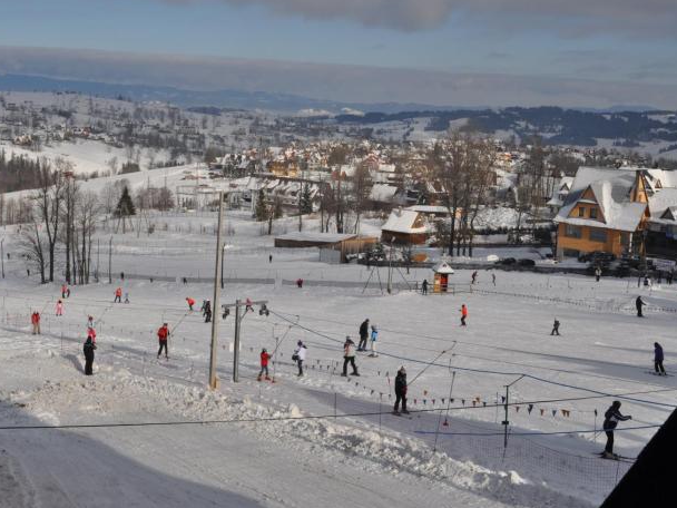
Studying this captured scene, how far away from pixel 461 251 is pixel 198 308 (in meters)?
39.1

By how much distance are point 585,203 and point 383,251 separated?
16.8 meters

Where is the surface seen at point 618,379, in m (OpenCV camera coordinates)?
(8.78, 3.93, 23.81)

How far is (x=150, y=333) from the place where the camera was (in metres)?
32.4

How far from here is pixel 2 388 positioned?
2224 cm

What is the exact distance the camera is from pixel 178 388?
2182cm

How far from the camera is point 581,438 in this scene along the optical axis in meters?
17.5

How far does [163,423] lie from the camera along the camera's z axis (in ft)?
61.8

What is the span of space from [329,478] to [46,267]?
5813 cm

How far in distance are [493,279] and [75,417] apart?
2982 cm

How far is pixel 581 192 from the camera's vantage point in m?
61.0

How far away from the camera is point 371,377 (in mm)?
24015

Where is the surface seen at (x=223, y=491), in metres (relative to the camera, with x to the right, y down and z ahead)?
(-2.26, 4.66, 14.73)

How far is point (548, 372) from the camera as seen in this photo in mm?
24603

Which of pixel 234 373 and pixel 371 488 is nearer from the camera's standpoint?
pixel 371 488

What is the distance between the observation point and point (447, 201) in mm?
67047

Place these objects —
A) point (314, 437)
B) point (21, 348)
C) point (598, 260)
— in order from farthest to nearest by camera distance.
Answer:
point (598, 260) > point (21, 348) > point (314, 437)

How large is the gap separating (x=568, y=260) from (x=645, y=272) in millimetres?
12421

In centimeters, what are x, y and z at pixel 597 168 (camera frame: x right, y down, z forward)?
(2179, -717, 6382)

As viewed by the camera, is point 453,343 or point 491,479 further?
point 453,343

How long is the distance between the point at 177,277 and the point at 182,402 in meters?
34.0

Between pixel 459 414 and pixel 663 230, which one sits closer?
pixel 459 414

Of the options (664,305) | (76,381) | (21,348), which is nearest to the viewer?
(76,381)
